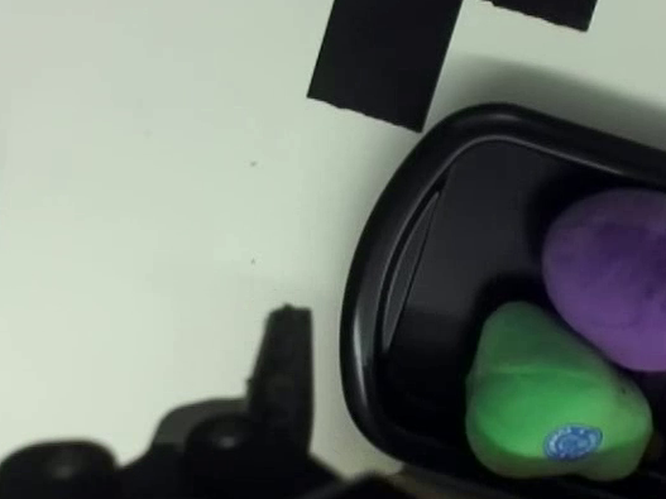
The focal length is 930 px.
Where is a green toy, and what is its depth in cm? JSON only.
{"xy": [557, 413], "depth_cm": 33.8}
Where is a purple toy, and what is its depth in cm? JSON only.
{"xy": [659, 268], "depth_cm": 32.7}
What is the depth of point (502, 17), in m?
0.379
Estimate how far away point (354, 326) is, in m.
0.379
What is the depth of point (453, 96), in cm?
38.6
